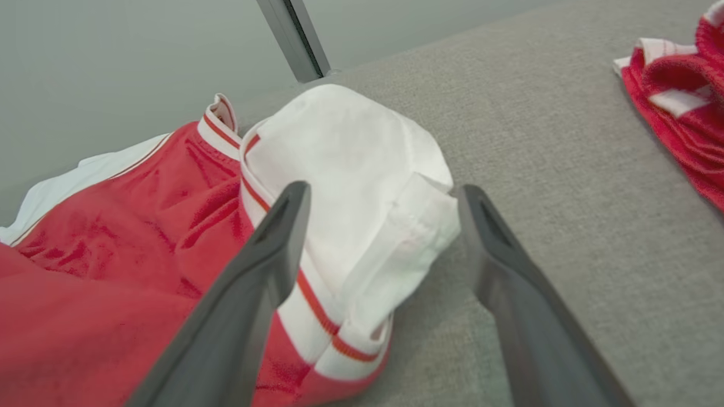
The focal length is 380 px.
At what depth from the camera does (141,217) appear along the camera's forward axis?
25.2 cm

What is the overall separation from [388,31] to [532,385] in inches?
24.34

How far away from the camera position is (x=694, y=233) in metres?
0.13

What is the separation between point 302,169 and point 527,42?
0.22 meters

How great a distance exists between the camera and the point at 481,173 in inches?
7.37

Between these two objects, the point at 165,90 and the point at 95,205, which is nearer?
the point at 95,205

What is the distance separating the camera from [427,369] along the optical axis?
135 millimetres

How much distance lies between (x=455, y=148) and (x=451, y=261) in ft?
0.24

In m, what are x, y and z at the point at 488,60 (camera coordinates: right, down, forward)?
(0.095, -0.108, 0.270)

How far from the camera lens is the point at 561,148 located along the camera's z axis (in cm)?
18.2

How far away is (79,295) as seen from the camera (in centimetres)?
16.9

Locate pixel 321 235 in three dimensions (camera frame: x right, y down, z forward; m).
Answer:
(-0.016, 0.012, 0.152)

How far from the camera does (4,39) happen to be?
0.60m

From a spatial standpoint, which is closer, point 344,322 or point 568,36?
point 344,322

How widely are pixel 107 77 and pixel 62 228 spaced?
1.644ft

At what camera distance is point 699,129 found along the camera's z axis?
15.2 centimetres

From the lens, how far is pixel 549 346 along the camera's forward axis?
0.06 meters

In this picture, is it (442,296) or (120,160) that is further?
(120,160)

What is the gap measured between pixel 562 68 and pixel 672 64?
78 millimetres

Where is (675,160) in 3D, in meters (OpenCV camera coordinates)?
(0.140, -0.019, 0.156)

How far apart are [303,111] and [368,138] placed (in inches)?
1.27

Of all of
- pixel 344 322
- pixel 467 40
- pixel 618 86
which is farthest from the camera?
pixel 467 40

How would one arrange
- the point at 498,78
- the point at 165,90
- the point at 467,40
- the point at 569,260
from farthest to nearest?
the point at 165,90 → the point at 467,40 → the point at 498,78 → the point at 569,260
